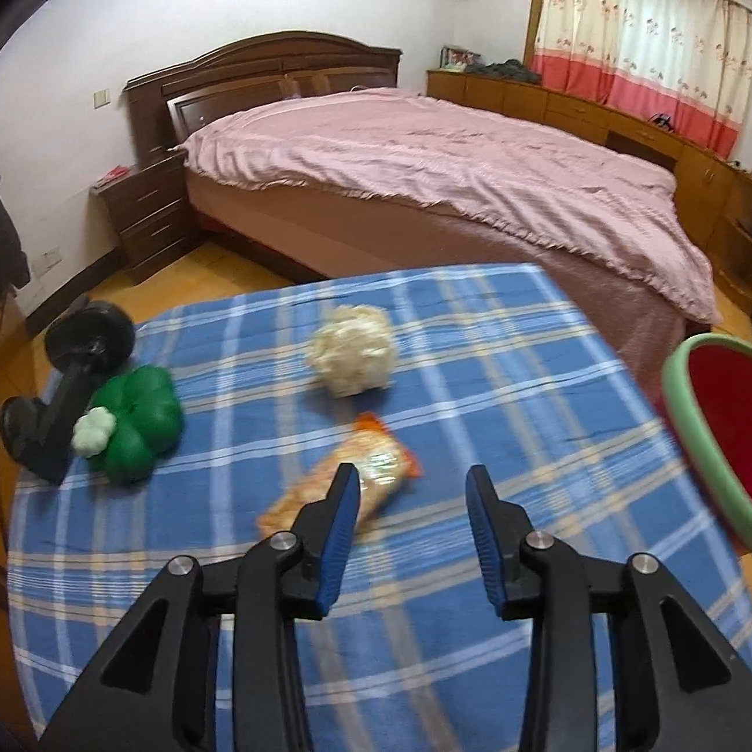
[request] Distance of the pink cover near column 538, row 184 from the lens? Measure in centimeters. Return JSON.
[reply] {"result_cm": 71.9}
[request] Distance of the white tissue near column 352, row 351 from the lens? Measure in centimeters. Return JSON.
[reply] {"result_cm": 20.8}
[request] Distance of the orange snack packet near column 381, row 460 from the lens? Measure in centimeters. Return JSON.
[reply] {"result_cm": 18.7}
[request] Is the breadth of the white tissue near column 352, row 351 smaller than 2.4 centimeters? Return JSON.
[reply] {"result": false}
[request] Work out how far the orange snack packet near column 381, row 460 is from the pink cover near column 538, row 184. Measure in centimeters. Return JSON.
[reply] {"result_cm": 80.3}
